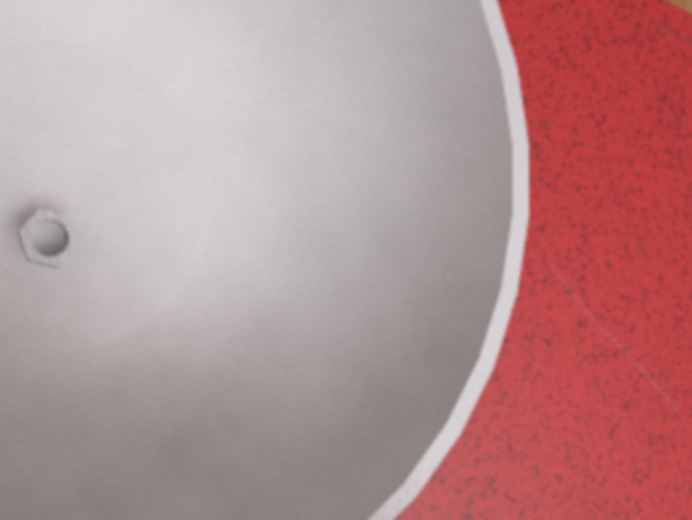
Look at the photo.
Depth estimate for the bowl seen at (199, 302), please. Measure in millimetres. Somewhere near 167 millimetres.
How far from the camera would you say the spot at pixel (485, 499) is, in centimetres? About 19.7 centimetres.
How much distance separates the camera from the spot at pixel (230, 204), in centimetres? It's roughly 17.1 centimetres from the lens.
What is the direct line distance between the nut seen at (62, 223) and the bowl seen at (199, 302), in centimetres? Close to 3.1 centimetres.
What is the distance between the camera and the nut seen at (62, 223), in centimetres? Somewhere near 15.3 centimetres.
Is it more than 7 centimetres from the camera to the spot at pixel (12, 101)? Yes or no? Yes.
